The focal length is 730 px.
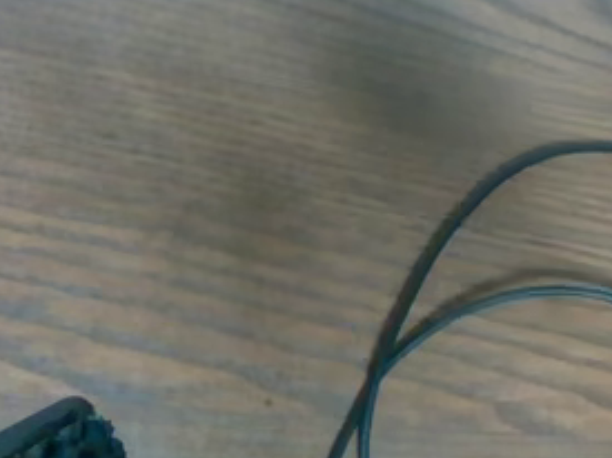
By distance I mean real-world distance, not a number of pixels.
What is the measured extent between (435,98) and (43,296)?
19.5cm

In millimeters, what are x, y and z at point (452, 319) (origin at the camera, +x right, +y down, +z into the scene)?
(67, 41, 326)

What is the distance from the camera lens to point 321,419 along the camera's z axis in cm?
30.9

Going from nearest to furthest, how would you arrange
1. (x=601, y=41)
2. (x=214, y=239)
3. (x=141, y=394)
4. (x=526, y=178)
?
(x=141, y=394)
(x=214, y=239)
(x=526, y=178)
(x=601, y=41)

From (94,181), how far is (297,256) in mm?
90

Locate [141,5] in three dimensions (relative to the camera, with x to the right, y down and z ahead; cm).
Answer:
(-7.5, -10.5, 35.8)

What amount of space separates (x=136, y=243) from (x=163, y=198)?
22mm

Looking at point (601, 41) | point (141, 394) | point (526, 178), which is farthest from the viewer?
point (601, 41)

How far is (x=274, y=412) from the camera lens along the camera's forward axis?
30.9 cm

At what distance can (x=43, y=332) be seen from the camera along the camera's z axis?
0.311m

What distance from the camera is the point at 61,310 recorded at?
313 millimetres

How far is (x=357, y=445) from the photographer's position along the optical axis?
307 mm

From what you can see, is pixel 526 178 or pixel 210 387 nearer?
pixel 210 387

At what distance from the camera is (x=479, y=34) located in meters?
0.374

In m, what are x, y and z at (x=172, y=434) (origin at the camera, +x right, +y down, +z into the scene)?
(-0.049, 0.080, 0.303)

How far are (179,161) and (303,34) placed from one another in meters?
0.089

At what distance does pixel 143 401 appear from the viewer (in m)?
0.306

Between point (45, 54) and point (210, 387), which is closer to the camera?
point (210, 387)

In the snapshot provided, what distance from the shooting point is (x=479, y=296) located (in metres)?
0.331

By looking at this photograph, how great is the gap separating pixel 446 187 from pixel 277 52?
0.105 meters

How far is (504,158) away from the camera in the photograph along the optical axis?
35.3cm

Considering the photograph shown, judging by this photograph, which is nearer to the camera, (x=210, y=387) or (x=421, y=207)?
(x=210, y=387)

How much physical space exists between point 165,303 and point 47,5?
5.85 inches
